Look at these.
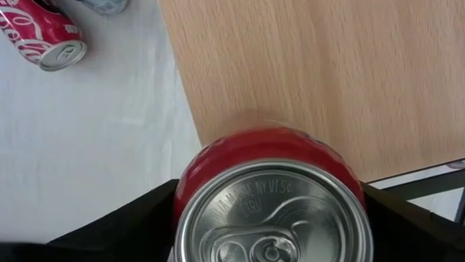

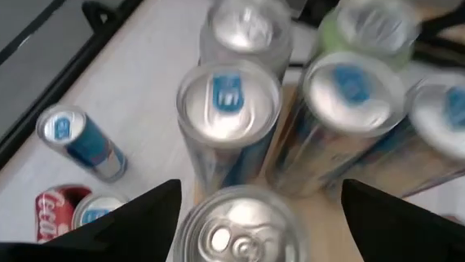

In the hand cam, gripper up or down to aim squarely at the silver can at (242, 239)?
Down
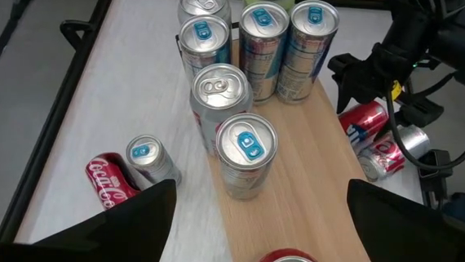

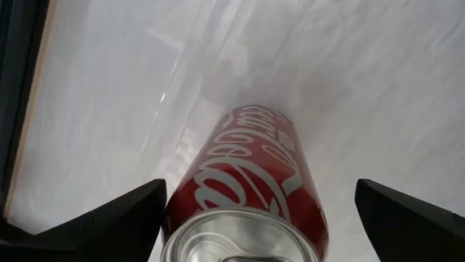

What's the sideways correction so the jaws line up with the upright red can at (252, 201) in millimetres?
Left 4 mm
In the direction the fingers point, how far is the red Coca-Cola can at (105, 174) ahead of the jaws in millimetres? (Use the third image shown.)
About 292 mm
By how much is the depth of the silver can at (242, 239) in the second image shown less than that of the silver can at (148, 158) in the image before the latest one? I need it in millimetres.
259 mm
